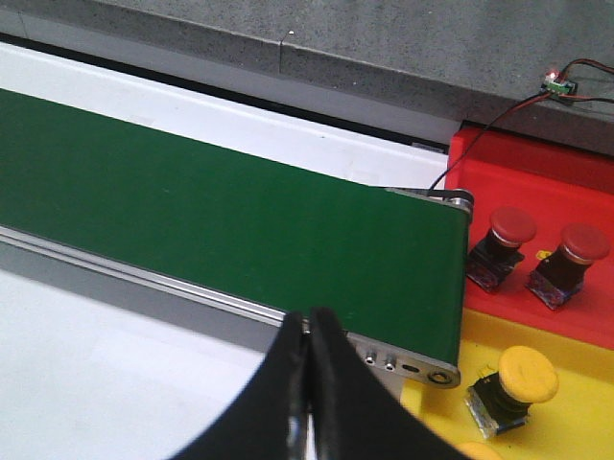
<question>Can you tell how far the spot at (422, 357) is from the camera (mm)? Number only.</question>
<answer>314</answer>
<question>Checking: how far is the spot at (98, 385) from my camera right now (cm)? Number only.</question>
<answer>35.6</answer>
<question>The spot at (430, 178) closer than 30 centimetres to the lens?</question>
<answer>Nope.</answer>
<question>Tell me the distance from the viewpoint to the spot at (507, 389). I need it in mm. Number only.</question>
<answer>302</answer>
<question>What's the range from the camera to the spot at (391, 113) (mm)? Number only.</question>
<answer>561</answer>
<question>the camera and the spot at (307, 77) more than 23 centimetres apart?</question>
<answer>Yep.</answer>
